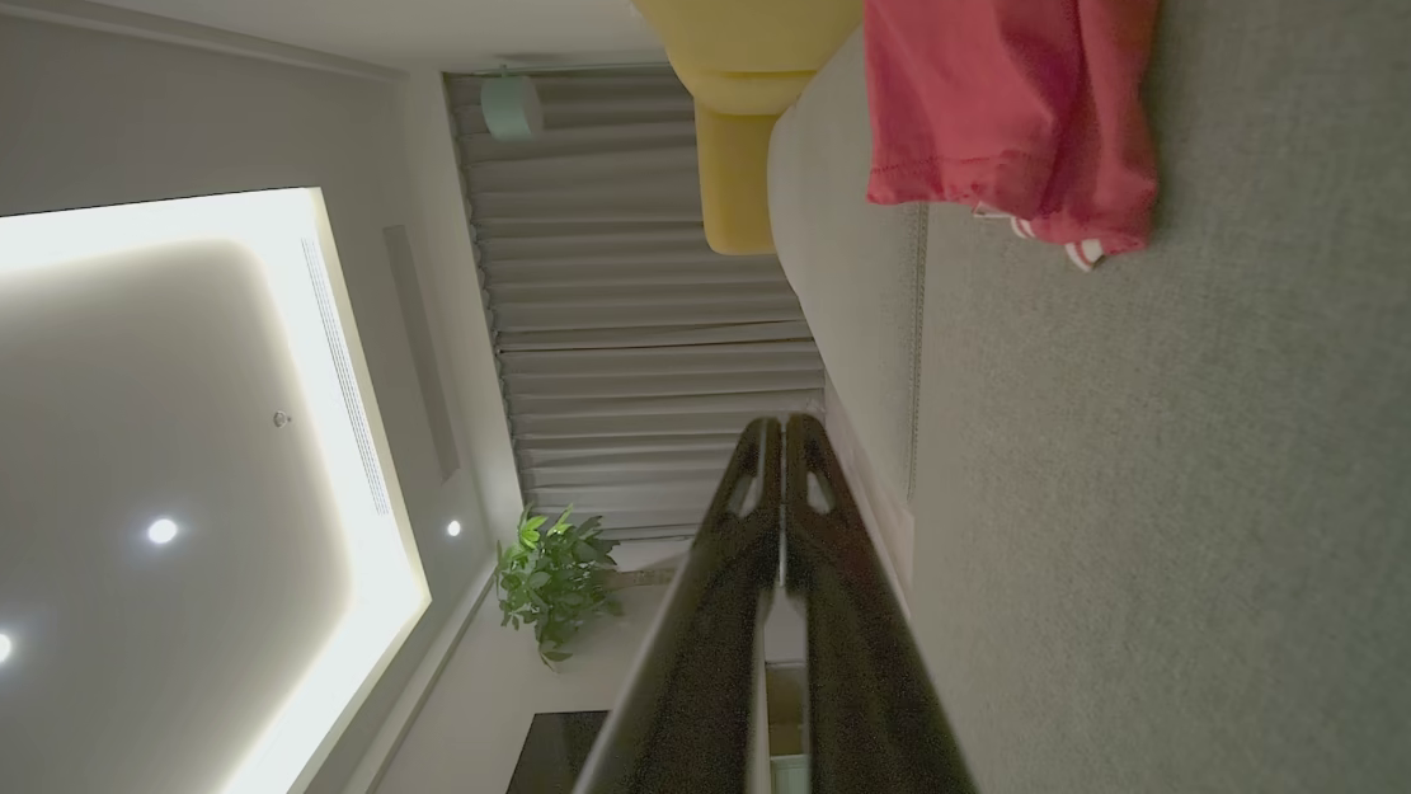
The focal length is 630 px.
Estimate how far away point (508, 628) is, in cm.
346.9
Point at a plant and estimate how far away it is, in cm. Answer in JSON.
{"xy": [558, 563], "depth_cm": 339.2}
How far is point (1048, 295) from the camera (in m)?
0.219
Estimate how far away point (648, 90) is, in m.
3.408
